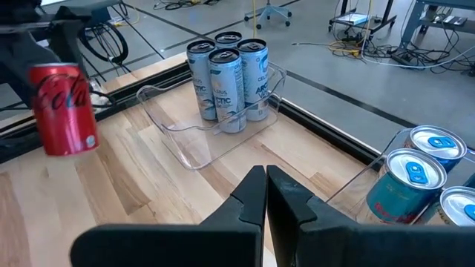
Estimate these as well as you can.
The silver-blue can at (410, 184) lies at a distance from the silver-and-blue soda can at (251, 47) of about 322 millimeters.
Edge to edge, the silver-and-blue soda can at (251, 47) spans 47 millimeters.
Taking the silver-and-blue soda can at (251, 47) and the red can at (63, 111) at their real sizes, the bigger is the silver-and-blue soda can.
